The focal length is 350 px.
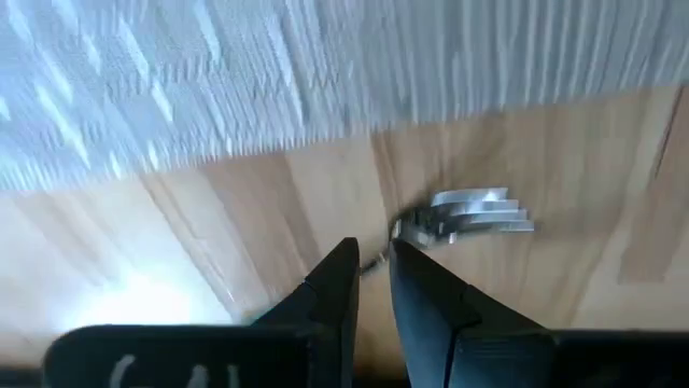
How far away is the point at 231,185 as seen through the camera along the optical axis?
162 mm

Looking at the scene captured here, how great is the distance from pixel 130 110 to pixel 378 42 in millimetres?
103

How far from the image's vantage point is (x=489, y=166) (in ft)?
0.463

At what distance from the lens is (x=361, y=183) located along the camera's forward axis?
6.17 inches

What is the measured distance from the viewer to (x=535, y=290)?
0.574ft

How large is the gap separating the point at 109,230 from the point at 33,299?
0.373ft

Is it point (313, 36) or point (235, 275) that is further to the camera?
point (235, 275)

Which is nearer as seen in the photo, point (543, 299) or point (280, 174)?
point (280, 174)

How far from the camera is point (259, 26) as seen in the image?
0.117m

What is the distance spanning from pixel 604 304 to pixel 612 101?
109 millimetres

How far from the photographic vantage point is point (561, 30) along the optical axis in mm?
108

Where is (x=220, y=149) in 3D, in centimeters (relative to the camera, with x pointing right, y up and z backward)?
(-5.3, 2.0, -14.6)

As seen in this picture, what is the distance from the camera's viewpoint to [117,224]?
0.186 metres

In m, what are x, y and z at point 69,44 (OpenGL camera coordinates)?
(-0.103, 0.057, -0.128)

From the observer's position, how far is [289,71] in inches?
4.90

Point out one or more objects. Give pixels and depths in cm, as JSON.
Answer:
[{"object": "fork", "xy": [465, 212], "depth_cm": 15.6}]

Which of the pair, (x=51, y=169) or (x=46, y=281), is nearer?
(x=51, y=169)

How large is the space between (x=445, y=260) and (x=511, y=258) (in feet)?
0.103
